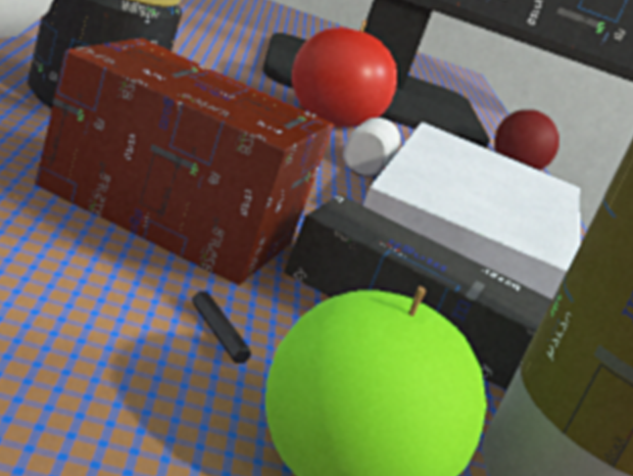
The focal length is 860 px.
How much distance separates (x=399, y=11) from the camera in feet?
2.648

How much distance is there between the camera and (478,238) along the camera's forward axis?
0.501 m

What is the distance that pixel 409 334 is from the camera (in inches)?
11.00

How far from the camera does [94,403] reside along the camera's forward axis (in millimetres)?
309

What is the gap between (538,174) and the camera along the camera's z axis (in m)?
0.654

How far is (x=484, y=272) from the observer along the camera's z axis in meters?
0.435

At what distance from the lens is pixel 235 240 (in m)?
0.407

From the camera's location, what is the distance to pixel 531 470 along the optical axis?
324 millimetres
